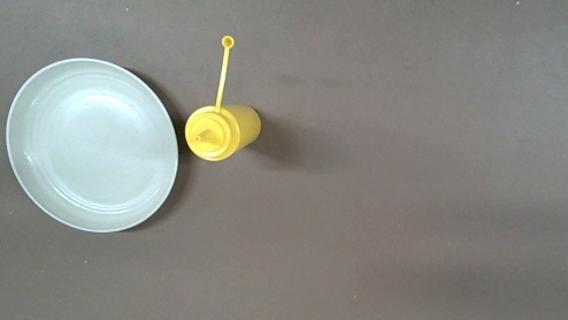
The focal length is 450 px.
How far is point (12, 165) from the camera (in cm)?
50.3
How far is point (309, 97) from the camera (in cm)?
50.6
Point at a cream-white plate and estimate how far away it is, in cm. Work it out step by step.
Location: (93, 150)
Edge pixels: (27, 80), (156, 209)
Apparent span = √((156 − 27)² + (209 − 80)²) = 182 px
Physical span ≈ 19.8 cm
Depth = focal length × physical span / apparent span = 450 × 19.8 / 182 = 49.0 cm
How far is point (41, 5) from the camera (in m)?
0.493
